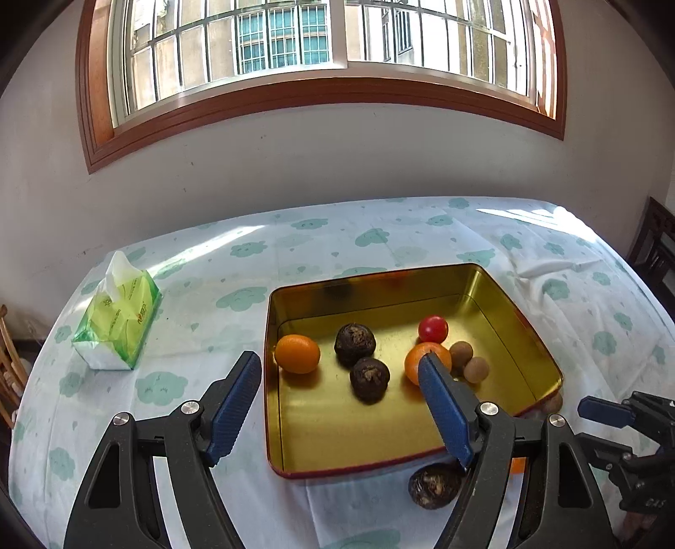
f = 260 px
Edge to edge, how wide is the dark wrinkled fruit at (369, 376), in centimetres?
3.4
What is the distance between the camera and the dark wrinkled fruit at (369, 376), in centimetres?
20.2
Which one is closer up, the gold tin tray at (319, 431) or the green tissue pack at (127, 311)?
gold tin tray
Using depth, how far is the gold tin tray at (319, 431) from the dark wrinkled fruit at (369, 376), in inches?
2.4
